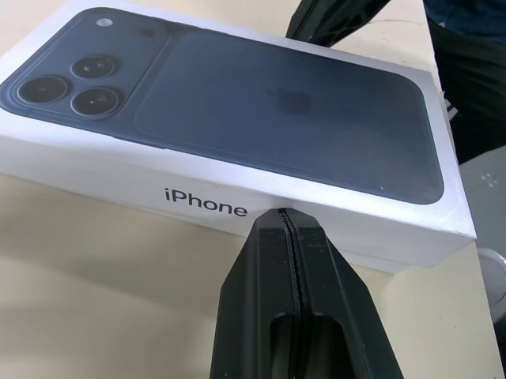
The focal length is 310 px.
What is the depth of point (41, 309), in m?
0.100
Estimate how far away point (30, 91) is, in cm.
10.2
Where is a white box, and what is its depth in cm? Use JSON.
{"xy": [382, 233], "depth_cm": 9.8}
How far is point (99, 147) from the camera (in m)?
0.093
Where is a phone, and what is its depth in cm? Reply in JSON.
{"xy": [123, 75], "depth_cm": 11.2}
